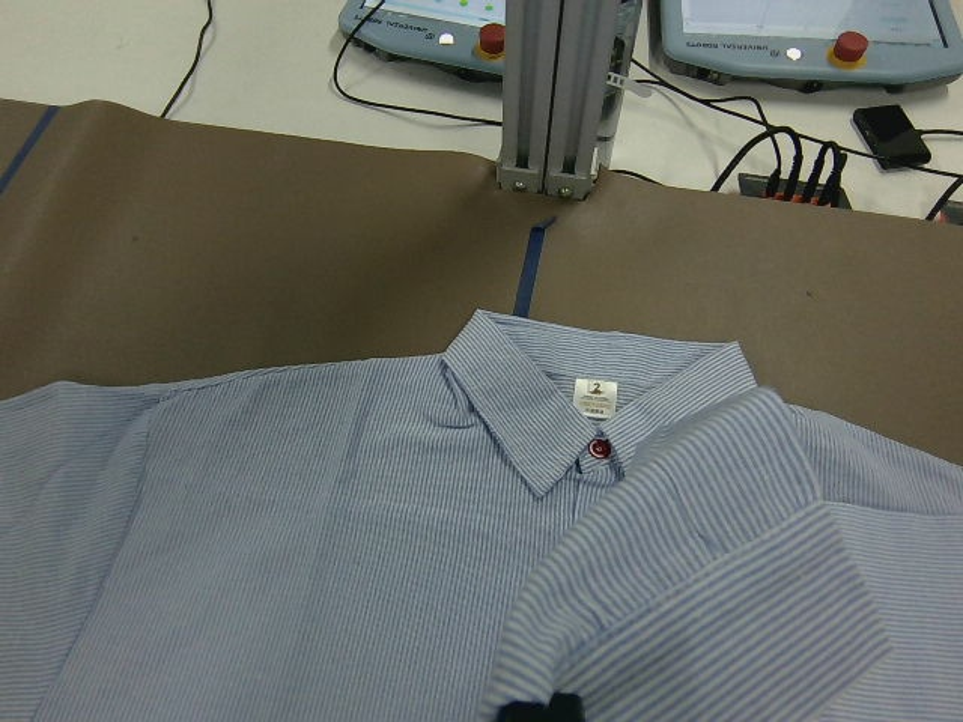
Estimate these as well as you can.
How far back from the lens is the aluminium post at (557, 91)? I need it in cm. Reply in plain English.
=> Along the camera's viewing axis, the aluminium post at (557, 91) is 42.1cm out.
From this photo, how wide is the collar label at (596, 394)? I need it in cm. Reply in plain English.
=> A grasp on the collar label at (596, 394) requires a jaw opening of about 2.6cm.
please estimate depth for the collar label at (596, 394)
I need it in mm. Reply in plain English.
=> From the viewpoint of this photo, the collar label at (596, 394) is 425mm away.
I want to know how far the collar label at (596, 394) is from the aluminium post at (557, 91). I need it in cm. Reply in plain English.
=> The vector from the collar label at (596, 394) to the aluminium post at (557, 91) has a length of 18.6cm.
